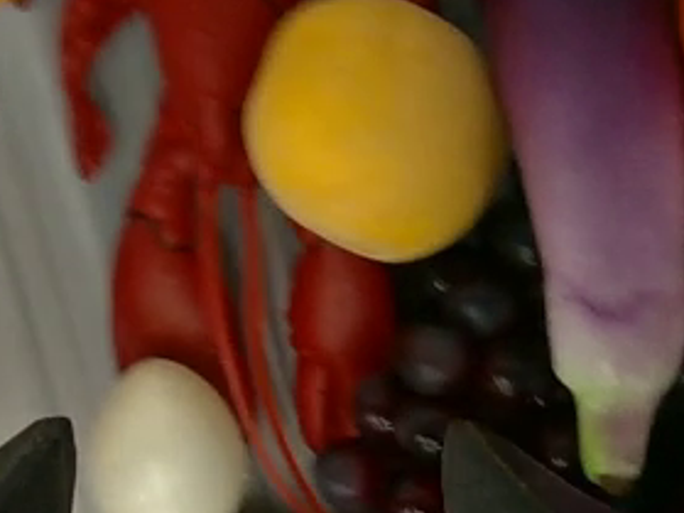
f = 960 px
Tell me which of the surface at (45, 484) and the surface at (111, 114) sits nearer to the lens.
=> the surface at (45, 484)
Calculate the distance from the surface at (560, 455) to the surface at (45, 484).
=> 0.163 m
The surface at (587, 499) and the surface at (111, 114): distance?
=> 0.240 m
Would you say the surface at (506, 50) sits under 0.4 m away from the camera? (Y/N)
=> Y
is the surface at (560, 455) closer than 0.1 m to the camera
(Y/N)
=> N
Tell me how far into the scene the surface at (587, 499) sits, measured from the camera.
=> 0.108 m
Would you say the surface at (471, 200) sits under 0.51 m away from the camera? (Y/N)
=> Y
